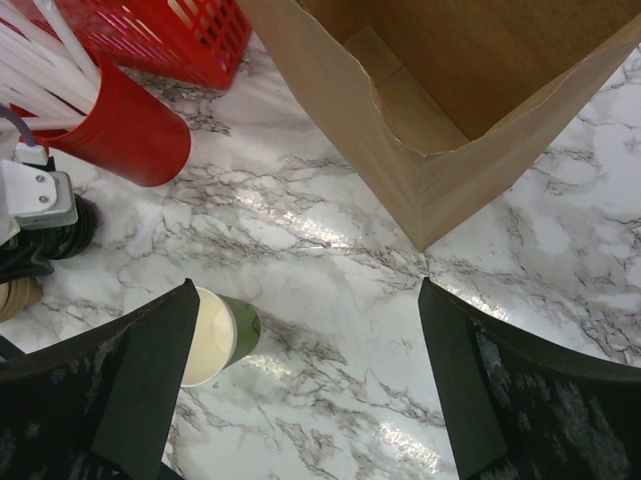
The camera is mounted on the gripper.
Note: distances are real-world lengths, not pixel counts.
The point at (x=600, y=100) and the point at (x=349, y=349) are 37.2 centimeters apart.
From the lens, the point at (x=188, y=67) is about 44.3 centimeters away.
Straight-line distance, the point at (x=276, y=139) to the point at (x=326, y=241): 14.2 centimeters.
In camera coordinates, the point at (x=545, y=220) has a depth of 40.1 centimeters.
